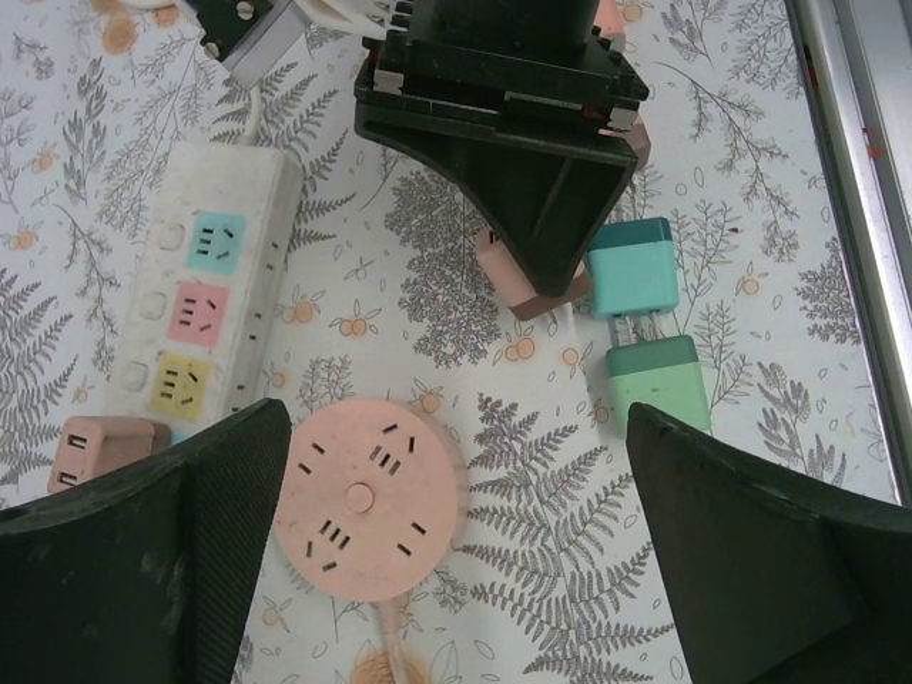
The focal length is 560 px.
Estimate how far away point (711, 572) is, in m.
0.098
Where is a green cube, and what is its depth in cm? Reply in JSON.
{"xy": [657, 371], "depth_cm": 26.0}
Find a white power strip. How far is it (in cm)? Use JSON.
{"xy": [188, 359], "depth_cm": 31.1}
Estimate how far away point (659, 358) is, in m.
0.260
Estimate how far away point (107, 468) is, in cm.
26.8
